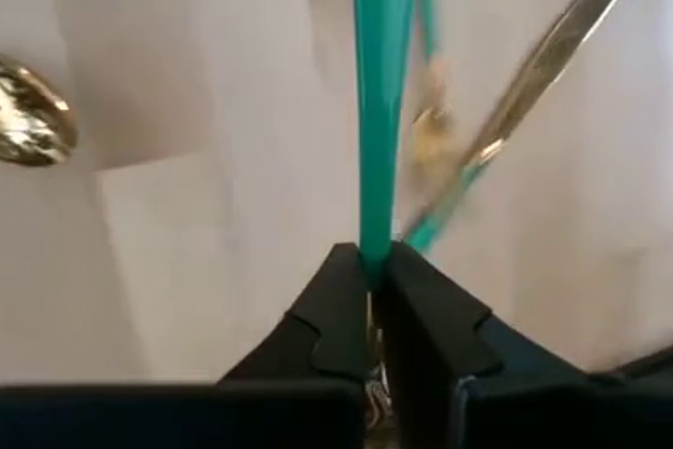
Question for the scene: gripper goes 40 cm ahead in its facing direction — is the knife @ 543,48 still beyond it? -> no
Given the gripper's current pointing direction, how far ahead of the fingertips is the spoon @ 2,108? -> Looks like 3.3 in.
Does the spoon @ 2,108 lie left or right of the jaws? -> Should be left.
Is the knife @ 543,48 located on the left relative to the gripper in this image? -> no
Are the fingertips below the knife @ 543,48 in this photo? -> Yes.
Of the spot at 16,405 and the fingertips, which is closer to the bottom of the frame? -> The spot at 16,405 is nearer the bottom of the frame than the fingertips.
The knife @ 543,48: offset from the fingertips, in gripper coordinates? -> It's 3.9 in to the right, 0.9 in up and 7.1 in forward.
